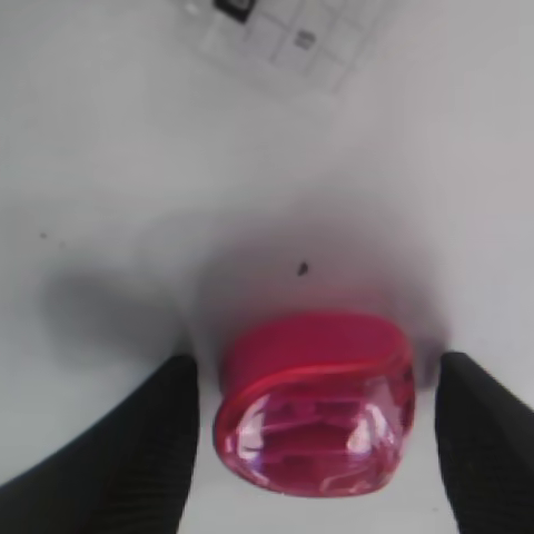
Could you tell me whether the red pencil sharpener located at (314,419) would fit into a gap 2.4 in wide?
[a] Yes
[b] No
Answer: a
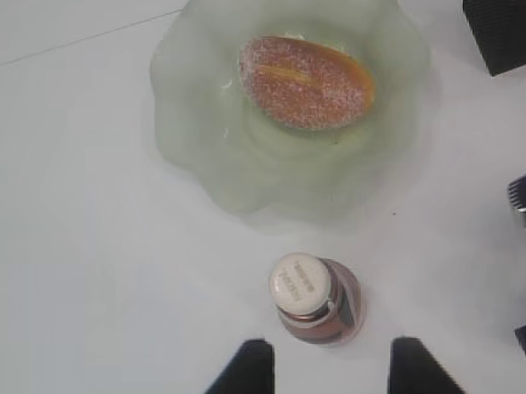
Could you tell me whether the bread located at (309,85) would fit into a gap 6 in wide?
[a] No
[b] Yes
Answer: b
